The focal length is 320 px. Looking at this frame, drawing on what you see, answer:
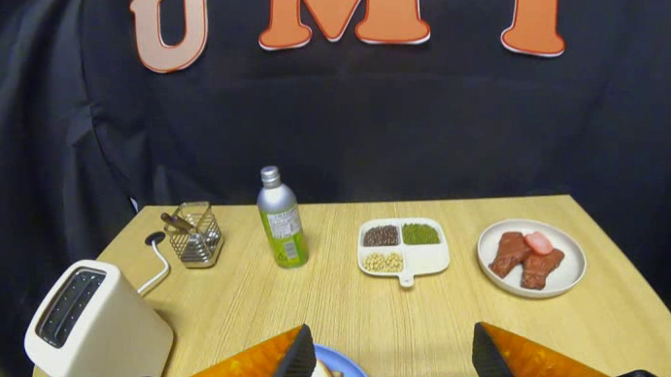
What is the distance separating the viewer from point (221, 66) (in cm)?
68.8

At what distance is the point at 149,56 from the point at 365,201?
776mm

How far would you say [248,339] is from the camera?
1.297ft

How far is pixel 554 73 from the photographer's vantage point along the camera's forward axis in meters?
0.544

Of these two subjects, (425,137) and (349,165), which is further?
(349,165)

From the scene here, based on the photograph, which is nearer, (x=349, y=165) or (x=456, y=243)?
(x=456, y=243)

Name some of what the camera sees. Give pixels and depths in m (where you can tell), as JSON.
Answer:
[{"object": "wooden table", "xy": [385, 324], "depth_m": 0.407}, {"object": "green-labelled bottle", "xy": [282, 220], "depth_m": 0.486}, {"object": "white toaster", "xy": [95, 329]}, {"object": "wire basket", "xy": [197, 240]}]

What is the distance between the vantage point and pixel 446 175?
737mm

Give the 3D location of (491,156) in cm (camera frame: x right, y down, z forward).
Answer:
(36.8, -9.2, 69.0)

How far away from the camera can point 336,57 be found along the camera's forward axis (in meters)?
0.632

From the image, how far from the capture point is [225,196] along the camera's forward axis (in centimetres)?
90.8

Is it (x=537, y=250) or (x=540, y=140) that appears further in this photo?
(x=540, y=140)

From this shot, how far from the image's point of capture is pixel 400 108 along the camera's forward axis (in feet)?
2.200

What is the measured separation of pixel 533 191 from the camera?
2.348 ft

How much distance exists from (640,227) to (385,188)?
82.6 cm

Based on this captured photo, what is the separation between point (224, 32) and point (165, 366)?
758mm

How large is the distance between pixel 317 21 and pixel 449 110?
14.49 inches

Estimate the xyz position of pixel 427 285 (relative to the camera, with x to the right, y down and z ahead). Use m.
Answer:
(0.142, 0.177, 0.468)
